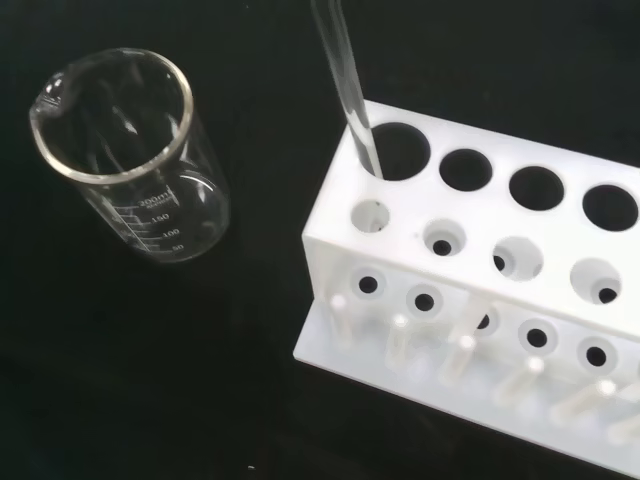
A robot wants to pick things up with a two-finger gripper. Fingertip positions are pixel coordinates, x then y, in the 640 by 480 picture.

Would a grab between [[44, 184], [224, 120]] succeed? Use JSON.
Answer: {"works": true}

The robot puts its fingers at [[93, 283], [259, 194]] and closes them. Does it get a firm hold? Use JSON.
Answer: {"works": false, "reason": "slips"}

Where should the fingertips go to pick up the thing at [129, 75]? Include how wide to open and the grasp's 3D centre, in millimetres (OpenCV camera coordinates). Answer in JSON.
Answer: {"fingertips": [[45, 196], [219, 104]], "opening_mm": 90, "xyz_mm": [-88, -43, 287]}

